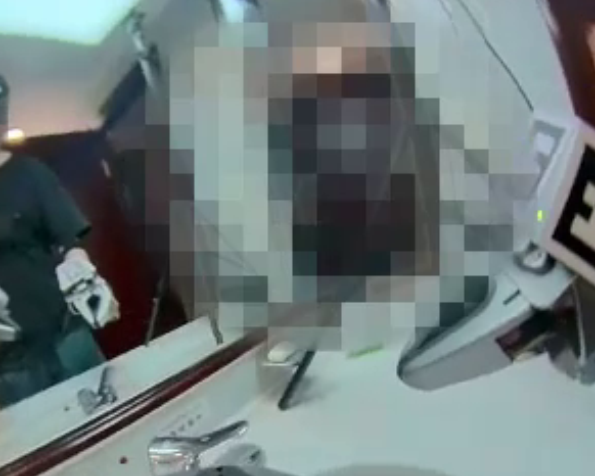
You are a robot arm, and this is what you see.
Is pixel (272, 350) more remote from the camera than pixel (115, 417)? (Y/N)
Y
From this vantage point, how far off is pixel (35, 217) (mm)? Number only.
743
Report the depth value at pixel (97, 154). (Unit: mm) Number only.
1618
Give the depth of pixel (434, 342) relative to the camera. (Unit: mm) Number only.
202
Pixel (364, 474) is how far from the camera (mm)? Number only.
316
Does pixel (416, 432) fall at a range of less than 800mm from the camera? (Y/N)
Y
